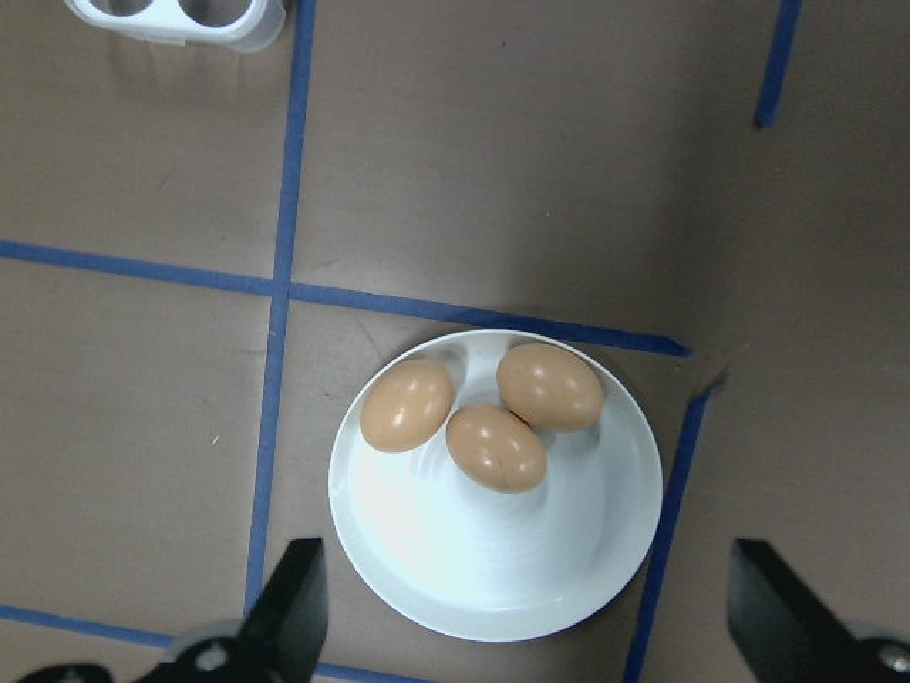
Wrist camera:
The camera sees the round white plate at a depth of 15.1 inches.
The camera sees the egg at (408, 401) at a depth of 13.2 inches.
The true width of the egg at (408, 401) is 2.2 inches.
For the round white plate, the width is 7.1 inches.
